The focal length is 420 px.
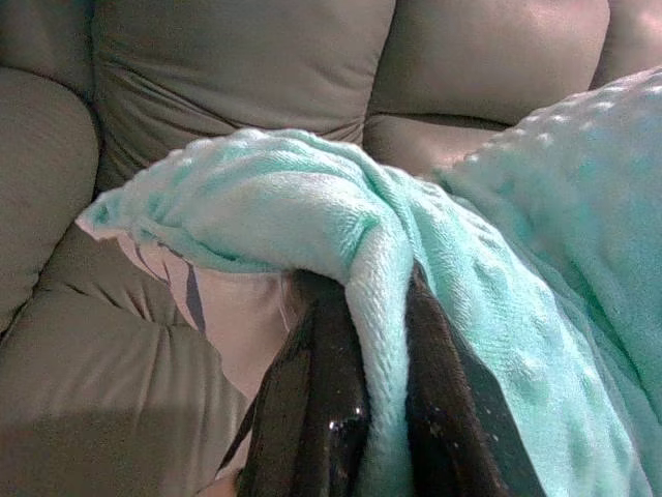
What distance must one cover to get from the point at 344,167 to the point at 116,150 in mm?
780

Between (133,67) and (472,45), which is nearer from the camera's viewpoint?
(133,67)

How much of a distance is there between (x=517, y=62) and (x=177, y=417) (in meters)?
0.96

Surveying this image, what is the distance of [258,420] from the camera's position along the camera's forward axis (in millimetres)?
61

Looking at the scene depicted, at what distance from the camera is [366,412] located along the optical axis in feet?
0.19

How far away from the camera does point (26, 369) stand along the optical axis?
1.470ft

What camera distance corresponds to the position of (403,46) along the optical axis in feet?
2.92

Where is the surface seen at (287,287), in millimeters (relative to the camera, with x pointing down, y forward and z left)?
(9, 97, 11)

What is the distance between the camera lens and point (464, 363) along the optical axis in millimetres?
64

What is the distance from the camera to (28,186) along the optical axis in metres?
0.56

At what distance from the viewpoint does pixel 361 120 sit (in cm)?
95.6

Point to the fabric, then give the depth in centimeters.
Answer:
(377, 341), 6.3 centimeters

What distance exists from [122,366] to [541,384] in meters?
0.51

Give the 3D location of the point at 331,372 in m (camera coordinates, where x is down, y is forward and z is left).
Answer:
(0.018, 0.060, 0.001)

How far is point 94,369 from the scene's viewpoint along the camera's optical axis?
47.6cm

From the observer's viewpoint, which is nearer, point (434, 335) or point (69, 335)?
point (434, 335)

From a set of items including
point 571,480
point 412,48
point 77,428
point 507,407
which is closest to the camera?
point 507,407

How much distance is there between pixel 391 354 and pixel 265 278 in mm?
50
